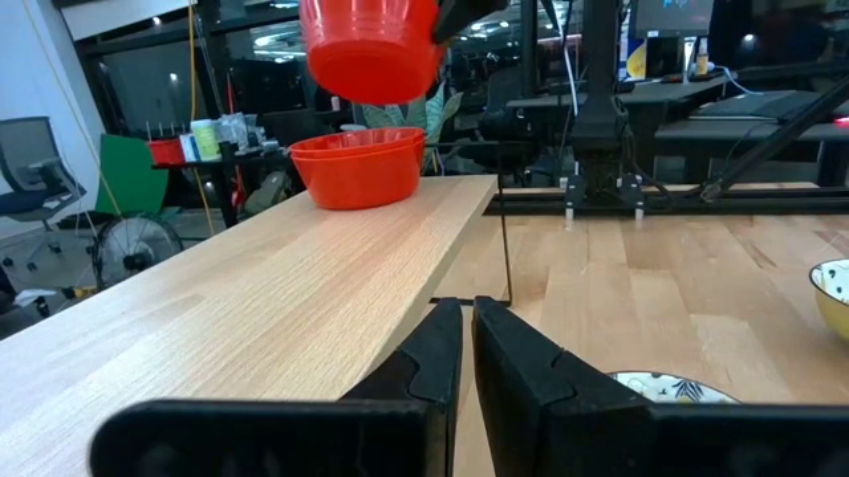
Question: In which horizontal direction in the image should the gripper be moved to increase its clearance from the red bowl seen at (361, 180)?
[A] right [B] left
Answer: A

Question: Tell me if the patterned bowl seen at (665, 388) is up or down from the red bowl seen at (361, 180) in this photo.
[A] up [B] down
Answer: B

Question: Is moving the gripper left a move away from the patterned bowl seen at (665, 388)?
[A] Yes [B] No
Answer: A

